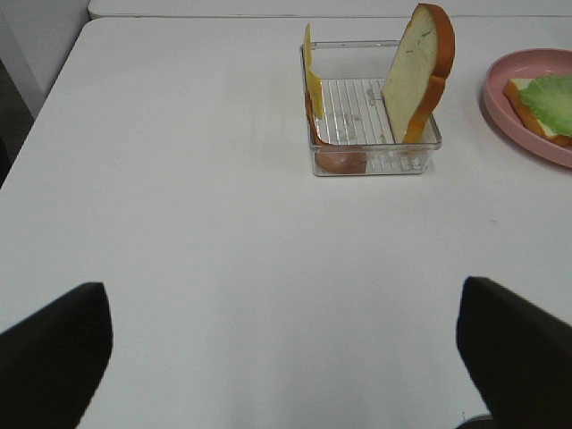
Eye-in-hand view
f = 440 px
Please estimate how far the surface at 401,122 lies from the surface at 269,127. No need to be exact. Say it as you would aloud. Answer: fifteen centimetres
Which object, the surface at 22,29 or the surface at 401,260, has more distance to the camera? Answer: the surface at 22,29
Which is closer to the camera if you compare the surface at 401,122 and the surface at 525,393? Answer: the surface at 525,393
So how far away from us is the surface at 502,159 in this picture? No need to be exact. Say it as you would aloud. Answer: fifty centimetres
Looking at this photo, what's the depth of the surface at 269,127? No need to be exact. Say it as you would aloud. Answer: fifty-three centimetres
